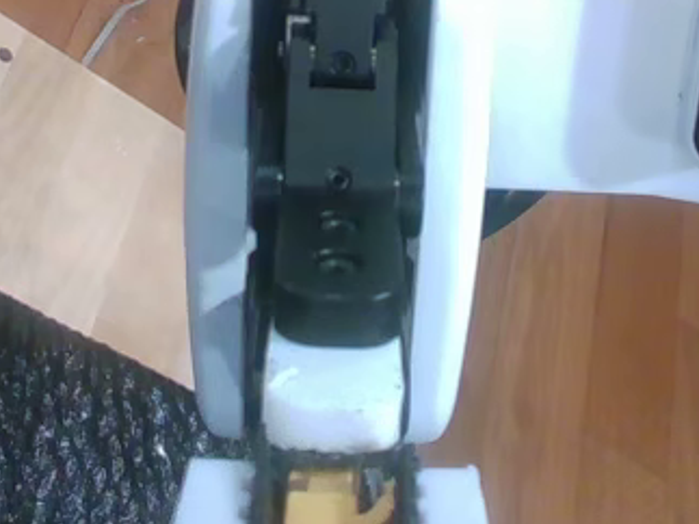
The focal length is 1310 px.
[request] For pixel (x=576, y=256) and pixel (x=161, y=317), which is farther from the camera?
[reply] Pixel (x=576, y=256).
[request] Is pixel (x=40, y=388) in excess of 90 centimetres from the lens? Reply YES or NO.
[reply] NO.
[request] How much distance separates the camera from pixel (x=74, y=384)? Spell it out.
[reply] Fifty-two centimetres.
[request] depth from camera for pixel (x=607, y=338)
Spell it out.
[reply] Two hundred four centimetres.
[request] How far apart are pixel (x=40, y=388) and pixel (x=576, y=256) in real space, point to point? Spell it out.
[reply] One hundred sixty-one centimetres.
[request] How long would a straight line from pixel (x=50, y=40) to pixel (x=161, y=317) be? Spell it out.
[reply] One hundred four centimetres.
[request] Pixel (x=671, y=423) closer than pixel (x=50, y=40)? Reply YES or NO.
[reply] NO.
